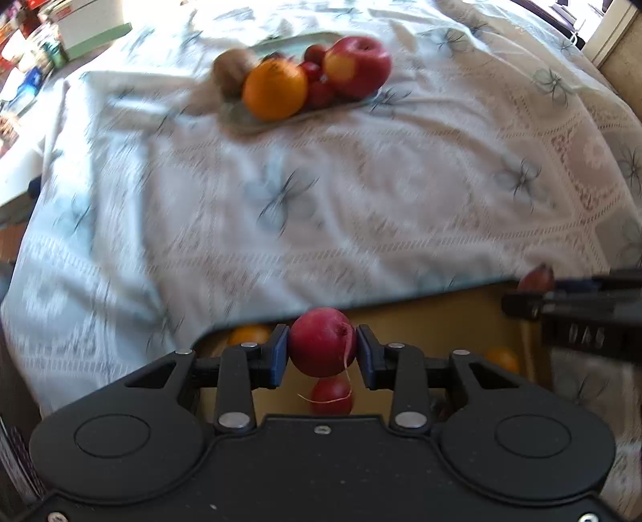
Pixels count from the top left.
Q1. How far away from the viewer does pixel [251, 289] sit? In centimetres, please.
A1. About 24.1 centimetres

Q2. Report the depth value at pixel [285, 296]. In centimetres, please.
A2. About 25.0 centimetres

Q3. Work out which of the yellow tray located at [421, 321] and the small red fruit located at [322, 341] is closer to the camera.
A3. The small red fruit

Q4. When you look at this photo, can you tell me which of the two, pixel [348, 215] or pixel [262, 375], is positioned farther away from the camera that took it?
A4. Pixel [348, 215]

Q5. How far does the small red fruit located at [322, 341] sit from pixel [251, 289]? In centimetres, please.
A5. About 12.9 centimetres

